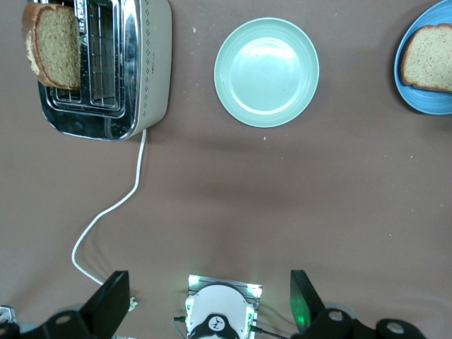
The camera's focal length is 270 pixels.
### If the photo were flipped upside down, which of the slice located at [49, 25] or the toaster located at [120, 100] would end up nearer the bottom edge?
the slice

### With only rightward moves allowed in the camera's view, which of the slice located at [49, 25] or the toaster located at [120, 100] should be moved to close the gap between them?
the slice

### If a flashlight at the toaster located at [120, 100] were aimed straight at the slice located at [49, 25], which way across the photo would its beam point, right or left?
left

